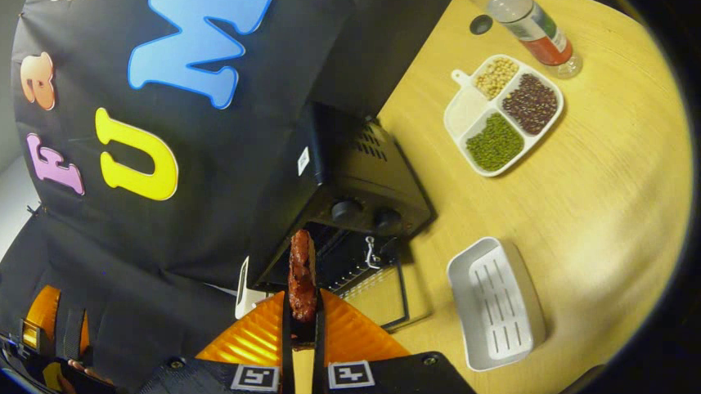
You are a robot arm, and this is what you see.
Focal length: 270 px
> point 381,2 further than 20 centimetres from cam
Yep
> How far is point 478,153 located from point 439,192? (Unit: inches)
3.7 inches
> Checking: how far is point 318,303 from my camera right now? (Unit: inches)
4.7 inches
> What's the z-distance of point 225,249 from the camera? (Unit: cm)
81.7 centimetres
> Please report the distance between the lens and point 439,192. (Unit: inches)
14.8 inches
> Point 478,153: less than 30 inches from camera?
Yep
